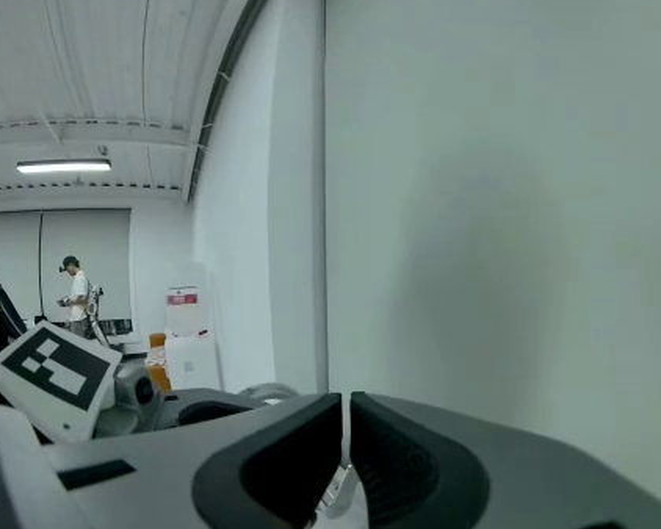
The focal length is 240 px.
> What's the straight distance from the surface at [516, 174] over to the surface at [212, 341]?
Looks like 160.4cm.
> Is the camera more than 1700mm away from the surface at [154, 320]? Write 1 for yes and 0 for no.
1
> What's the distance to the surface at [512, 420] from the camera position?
Looks like 24.5cm.
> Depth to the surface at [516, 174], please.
Estimated at 26.9cm.
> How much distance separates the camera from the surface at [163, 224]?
I'd estimate 370.9cm.
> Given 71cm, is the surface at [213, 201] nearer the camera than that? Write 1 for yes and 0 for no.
0
